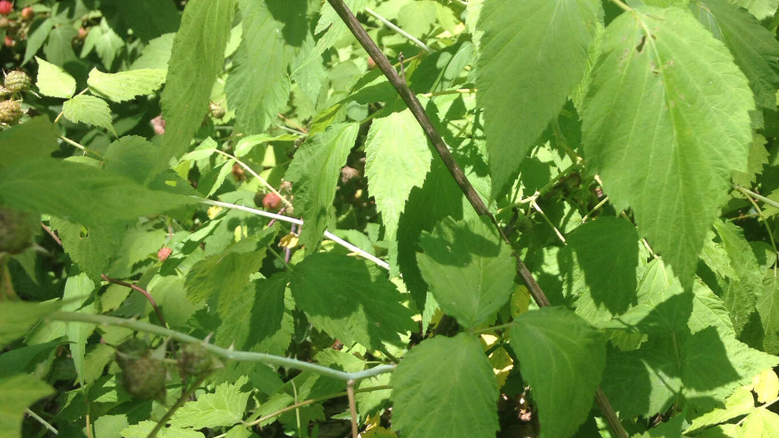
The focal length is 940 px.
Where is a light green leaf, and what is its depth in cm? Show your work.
Position in the image: (668, 127)
Endpoints: (654, 12), (685, 281)
Apparent size = sqrt((685 - 654)^2 + (281 - 12)^2) = 271 px
Actual size: about 6.4 cm
Depth = focal length * actual size / apparent size = 940 * 6.4 / 271 = 22.2 cm
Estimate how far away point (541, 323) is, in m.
0.254
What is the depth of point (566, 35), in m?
0.219
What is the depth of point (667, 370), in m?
0.302
